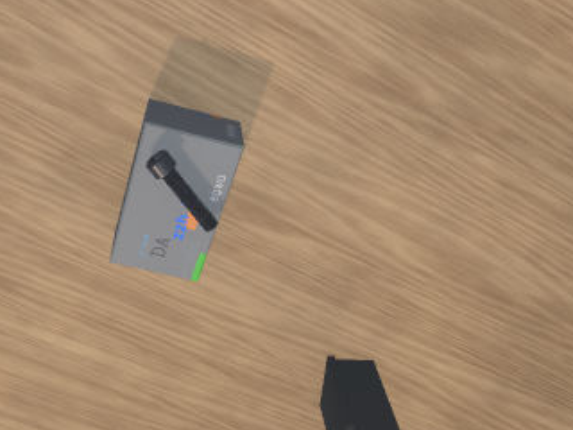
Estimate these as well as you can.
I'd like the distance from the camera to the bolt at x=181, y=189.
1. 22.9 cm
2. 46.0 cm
1
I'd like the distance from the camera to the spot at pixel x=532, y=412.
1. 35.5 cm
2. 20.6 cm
1
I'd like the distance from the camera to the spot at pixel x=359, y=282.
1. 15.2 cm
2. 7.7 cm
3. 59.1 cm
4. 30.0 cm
4
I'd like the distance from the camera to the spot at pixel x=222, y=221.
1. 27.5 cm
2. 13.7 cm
1
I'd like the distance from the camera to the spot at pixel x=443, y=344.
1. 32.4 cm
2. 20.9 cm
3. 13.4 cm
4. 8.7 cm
1
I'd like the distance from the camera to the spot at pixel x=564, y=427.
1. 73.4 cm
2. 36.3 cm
2
